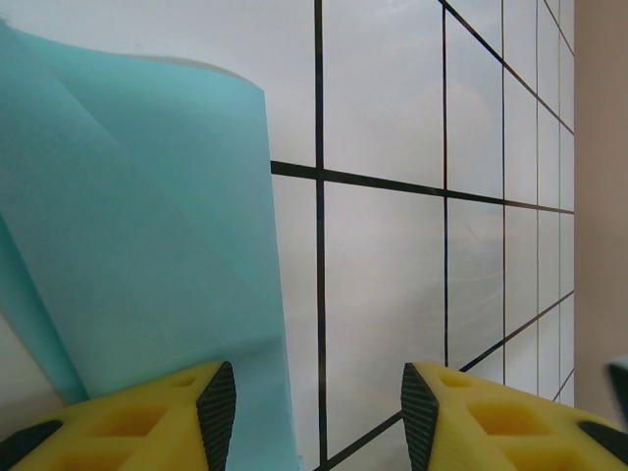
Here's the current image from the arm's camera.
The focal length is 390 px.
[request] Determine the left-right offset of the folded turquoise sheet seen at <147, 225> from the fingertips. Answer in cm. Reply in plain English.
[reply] Measured left/right from the fingertips, the folded turquoise sheet seen at <147, 225> sits 3.9 cm to the left.
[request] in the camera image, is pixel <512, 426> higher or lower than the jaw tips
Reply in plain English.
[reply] Pixel <512, 426> is lower in the camera image.
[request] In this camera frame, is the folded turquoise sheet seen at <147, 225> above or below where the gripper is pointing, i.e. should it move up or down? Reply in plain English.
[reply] The gripper, to aim squarely at the folded turquoise sheet seen at <147, 225>, must move in the image up.
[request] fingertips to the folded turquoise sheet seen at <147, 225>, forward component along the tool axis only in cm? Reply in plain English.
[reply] In the pointing direction, the distance still to close between the jaws and the folded turquoise sheet seen at <147, 225> is 1.0 cm.
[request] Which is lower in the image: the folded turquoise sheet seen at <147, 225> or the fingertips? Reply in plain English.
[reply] In the image, the fingertips appear lower than the folded turquoise sheet seen at <147, 225>.
